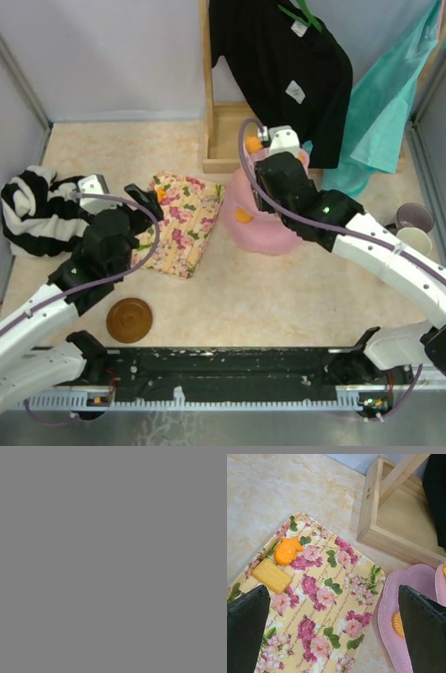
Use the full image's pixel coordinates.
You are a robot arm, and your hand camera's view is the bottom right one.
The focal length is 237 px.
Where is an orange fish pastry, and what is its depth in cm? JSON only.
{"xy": [286, 550], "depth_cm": 38.6}
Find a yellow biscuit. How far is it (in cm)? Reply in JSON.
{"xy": [272, 576], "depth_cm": 36.6}
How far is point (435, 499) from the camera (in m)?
0.597
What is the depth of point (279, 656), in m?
0.328
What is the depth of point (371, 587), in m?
0.449
